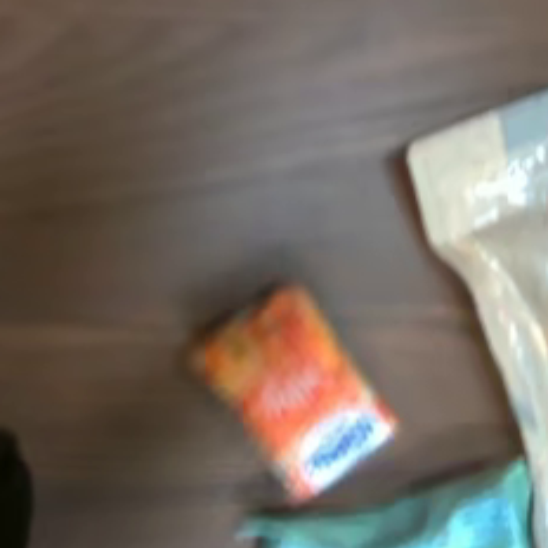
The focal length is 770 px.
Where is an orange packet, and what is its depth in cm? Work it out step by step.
Pixel: (275, 367)
Opposite edges: (239, 314), (352, 466)
Size in pixels = √((352 - 239)² + (466 - 314)²) = 189 px
True size ≈ 7.4 cm
Distance = focal length · true size / size in pixels = 770 · 7.4 / 189 = 30.1 cm
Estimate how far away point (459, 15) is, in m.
0.339
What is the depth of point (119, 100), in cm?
31.0
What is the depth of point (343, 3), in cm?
32.9
